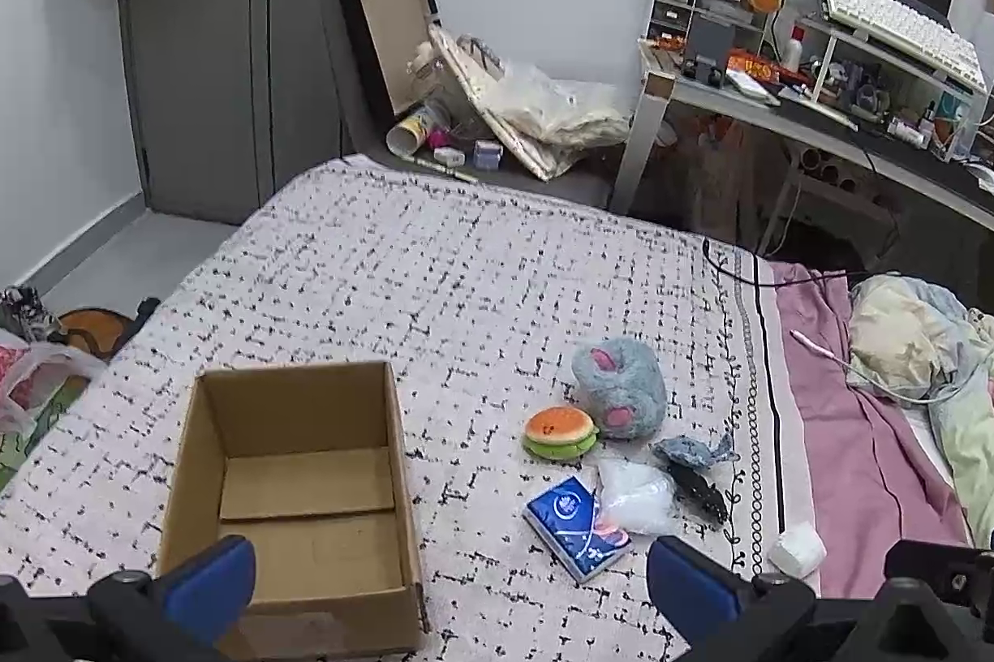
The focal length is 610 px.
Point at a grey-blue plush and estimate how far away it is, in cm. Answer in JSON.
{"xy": [620, 388], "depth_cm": 48.3}
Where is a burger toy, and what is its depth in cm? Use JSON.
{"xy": [559, 432], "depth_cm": 48.5}
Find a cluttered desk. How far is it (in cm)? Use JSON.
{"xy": [866, 124], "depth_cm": 80.0}
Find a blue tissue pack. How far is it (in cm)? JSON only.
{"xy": [575, 526], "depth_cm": 43.0}
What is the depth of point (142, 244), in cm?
154.6
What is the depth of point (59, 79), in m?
1.154
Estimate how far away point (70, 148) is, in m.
1.290
